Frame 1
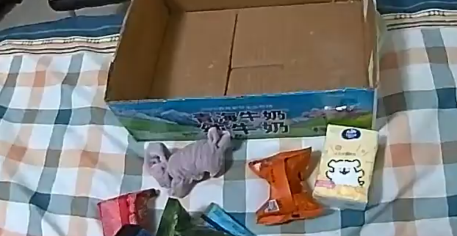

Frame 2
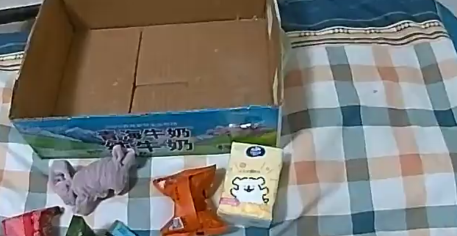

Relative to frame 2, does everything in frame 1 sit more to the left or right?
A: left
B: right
B: right
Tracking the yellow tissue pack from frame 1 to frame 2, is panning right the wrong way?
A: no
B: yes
B: yes
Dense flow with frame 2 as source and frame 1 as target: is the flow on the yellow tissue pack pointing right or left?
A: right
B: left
A: right
